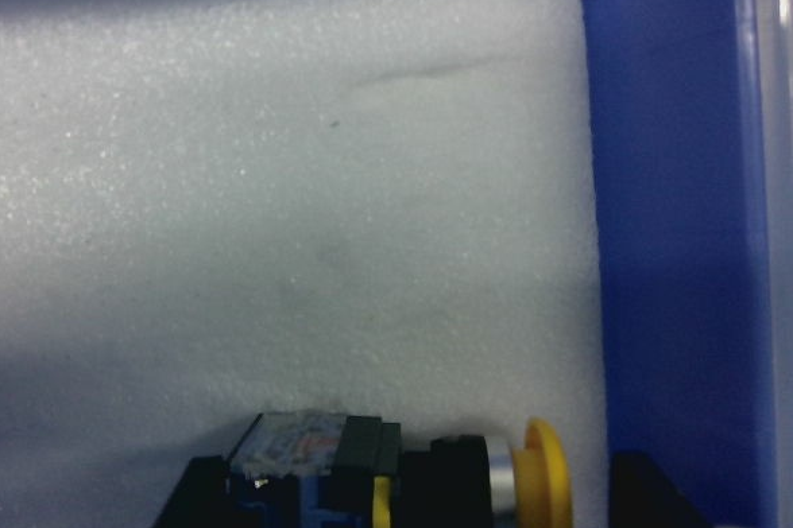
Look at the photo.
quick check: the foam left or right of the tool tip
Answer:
left
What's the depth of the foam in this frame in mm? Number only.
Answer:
167
